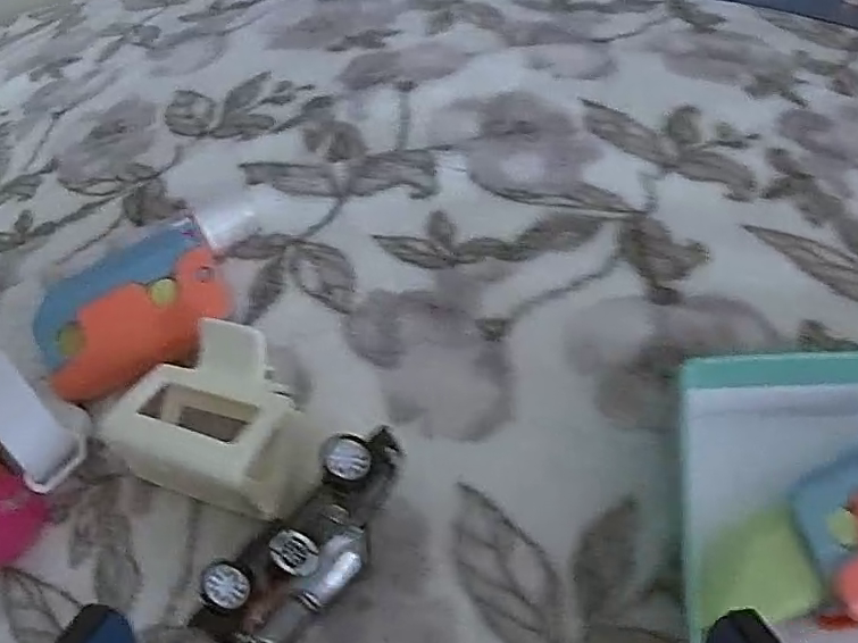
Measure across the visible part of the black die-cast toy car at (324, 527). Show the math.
Real span ≈ 6.7 cm
Opposite edges: (217, 640), (399, 449)
Apparent span = √((399 − 217)² + (640 − 449)²) = 264 px
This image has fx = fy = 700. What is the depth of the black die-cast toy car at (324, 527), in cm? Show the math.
Depth = focal length × real span / apparent span = 700 × 6.7 / 264 = 17.8 cm
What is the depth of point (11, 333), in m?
0.251
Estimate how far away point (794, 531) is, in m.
0.161
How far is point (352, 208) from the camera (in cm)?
26.1
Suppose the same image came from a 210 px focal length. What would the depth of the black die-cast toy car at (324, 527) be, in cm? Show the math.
Depth = focal length × real span / apparent span = 210 × 6.7 / 264 = 5.3 cm
